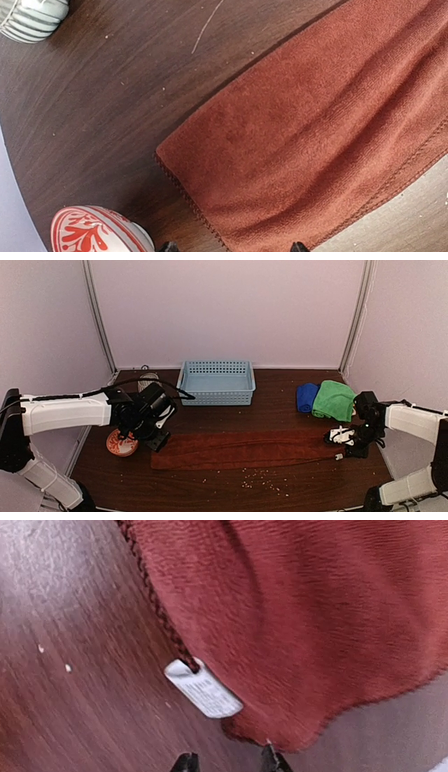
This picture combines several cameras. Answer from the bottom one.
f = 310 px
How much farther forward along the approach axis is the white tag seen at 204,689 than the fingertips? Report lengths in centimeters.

approximately 2.4 cm

